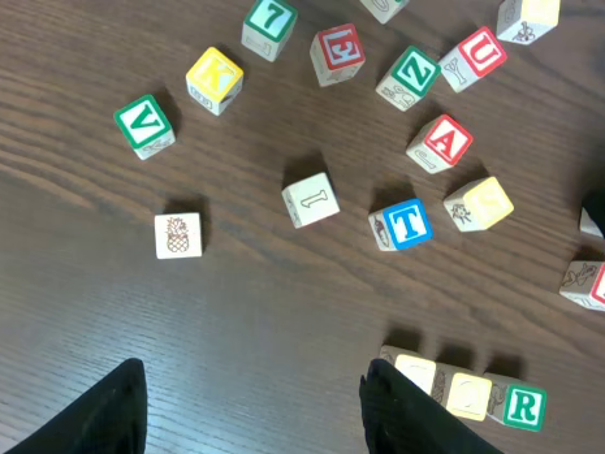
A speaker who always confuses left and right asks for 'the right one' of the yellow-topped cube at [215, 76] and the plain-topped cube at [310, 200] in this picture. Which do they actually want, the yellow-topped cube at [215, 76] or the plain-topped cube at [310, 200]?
the yellow-topped cube
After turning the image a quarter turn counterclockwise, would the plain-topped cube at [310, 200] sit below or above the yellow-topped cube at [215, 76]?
above
